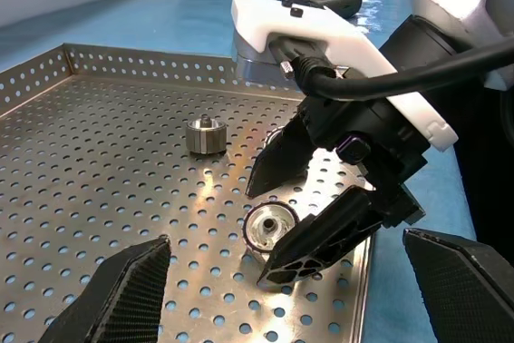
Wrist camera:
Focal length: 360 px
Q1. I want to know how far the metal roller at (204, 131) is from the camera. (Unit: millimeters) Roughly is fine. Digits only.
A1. 287

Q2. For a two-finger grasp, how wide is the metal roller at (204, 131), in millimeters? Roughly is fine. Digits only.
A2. 33

